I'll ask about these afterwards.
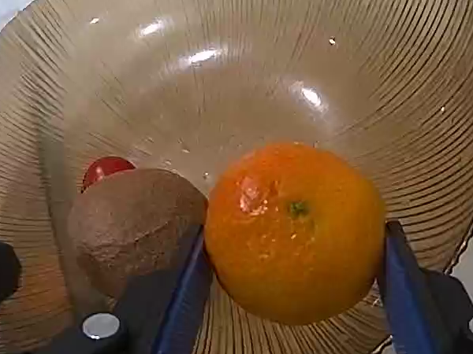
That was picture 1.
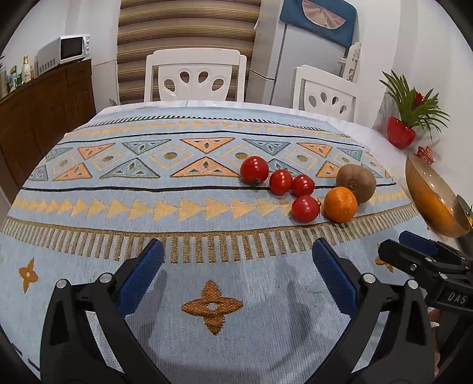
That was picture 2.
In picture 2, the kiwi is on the right.
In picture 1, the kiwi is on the left.
